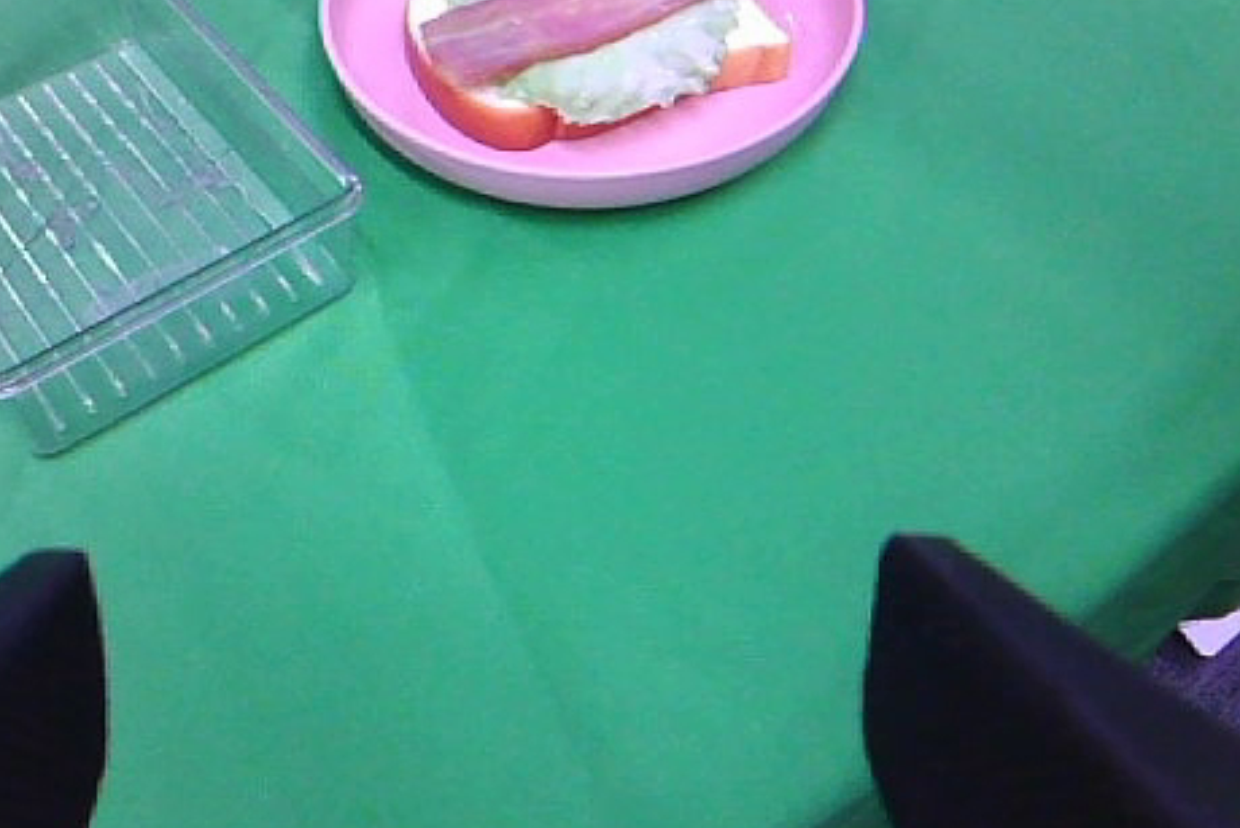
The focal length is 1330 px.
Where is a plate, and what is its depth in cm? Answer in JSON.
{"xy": [680, 149], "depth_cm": 50.0}
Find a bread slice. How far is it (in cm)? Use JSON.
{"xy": [494, 117], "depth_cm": 49.7}
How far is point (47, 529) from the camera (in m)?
0.411
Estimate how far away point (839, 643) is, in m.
0.379
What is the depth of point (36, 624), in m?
0.102
